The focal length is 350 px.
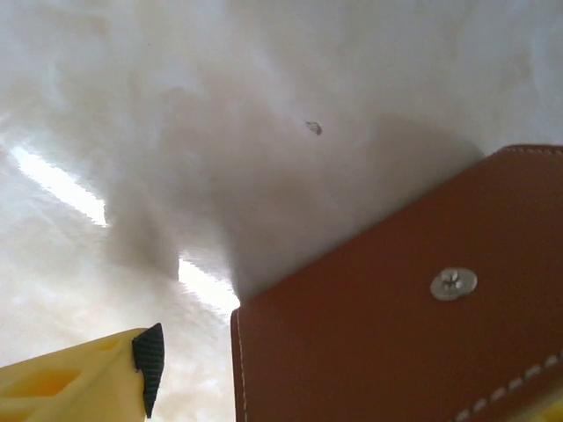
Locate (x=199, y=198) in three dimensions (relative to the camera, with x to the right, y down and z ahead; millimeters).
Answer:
(-26, -5, 108)

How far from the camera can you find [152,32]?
0.091 metres

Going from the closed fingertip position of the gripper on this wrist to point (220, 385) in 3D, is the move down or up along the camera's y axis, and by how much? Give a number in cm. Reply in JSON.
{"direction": "down", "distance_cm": 3.1}

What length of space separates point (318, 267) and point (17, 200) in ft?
0.303

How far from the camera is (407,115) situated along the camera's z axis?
0.366 feet

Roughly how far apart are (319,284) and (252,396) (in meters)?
0.037

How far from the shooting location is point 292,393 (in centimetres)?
7.6

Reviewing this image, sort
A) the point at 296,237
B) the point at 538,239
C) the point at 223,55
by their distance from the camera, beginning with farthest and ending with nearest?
the point at 296,237
the point at 223,55
the point at 538,239

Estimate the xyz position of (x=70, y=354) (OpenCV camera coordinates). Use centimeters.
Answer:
(-4.6, 3.0, 7.4)

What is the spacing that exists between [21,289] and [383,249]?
0.369ft

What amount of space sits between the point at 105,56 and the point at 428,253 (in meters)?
0.100

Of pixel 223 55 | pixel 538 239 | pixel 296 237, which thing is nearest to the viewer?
pixel 538 239

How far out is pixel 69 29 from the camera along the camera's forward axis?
8.8 cm

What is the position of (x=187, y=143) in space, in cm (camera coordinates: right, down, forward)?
(-2.8, -2.1, 10.2)

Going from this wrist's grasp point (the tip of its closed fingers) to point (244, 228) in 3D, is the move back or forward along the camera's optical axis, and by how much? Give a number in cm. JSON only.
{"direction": "forward", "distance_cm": 2.1}

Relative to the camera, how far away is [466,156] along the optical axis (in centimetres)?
12.0

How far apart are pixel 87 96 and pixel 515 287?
11.3 cm

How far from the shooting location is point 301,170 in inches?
4.37

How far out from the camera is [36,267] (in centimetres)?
10.5

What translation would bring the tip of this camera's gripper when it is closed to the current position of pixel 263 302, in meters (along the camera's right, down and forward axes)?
(-0.007, -0.006, 0.021)

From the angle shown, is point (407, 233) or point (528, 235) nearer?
point (528, 235)

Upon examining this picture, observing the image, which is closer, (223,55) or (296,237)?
(223,55)

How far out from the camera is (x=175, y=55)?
3.70 inches

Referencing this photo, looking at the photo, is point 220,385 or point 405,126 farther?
point 220,385

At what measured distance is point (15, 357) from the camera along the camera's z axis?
0.114 metres

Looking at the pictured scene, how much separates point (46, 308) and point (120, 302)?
0.074 ft

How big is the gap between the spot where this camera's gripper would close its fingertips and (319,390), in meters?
0.022
